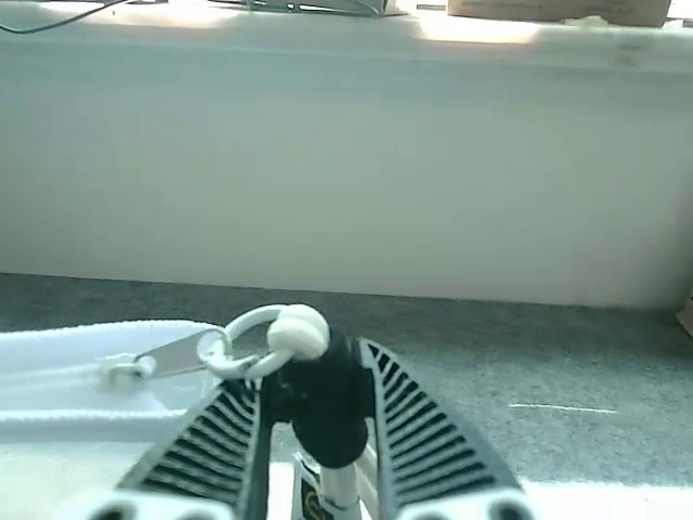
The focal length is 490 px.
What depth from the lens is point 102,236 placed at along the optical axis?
0.875 metres

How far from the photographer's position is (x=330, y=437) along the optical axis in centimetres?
12.2

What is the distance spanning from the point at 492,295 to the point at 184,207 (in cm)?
57.6

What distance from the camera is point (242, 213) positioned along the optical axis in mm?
845

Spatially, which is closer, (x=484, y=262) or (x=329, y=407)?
(x=329, y=407)

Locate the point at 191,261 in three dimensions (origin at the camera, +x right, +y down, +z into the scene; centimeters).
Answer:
(-31.1, 0.3, 89.6)

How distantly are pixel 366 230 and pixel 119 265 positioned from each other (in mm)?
462

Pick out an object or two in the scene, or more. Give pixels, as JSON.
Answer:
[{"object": "pouch", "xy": [65, 380]}]

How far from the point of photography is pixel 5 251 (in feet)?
2.945

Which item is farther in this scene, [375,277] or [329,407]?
[375,277]

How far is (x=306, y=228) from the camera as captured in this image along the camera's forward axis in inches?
33.68

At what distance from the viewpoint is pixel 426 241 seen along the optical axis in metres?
0.863

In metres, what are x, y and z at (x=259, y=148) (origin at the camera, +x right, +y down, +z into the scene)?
(-0.163, -0.179, 0.788)

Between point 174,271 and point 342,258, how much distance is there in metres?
0.313

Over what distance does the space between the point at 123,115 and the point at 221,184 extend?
0.581ft

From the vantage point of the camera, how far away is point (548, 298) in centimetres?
91.5

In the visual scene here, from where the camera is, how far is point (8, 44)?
714 millimetres
